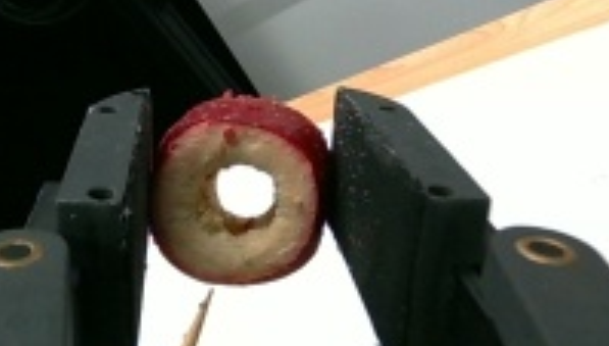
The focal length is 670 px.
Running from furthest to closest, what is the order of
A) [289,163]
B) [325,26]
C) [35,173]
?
[325,26], [35,173], [289,163]

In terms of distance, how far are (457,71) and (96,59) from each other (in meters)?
1.20

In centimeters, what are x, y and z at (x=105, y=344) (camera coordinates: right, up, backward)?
(-2.4, -2.0, -7.8)

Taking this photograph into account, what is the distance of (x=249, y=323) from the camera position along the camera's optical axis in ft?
1.18

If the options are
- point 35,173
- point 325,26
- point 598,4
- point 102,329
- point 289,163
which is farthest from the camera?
point 325,26

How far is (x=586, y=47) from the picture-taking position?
0.36m

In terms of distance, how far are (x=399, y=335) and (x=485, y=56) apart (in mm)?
378

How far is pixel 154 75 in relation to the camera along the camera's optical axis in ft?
5.12

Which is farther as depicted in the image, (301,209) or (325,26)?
(325,26)

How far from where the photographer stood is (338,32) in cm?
170.3

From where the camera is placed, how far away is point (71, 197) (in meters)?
0.07

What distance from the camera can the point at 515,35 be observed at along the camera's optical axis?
0.44 m

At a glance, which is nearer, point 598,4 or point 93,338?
point 93,338

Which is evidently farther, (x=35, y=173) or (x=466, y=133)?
(x=35, y=173)

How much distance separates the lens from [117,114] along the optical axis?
96mm

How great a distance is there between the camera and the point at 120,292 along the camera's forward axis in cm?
7.6

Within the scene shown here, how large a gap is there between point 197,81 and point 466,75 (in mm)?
1189

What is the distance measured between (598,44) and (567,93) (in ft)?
0.12

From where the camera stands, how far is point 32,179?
1307 mm

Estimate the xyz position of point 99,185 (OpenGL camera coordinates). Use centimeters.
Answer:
(-2.4, -0.2, -7.7)

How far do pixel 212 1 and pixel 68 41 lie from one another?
451 millimetres

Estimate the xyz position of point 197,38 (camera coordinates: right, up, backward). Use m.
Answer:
(-0.262, 0.327, -1.576)

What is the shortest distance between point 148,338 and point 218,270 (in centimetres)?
33.0
